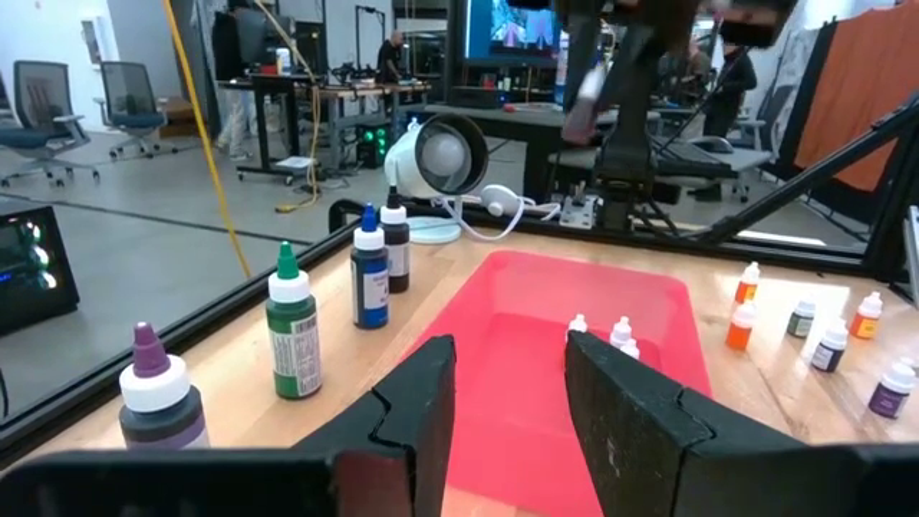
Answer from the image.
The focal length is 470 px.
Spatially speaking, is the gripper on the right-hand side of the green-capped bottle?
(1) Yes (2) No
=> 1
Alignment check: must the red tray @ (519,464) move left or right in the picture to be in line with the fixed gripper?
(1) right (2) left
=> 2
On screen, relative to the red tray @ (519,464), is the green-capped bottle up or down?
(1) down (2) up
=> 2
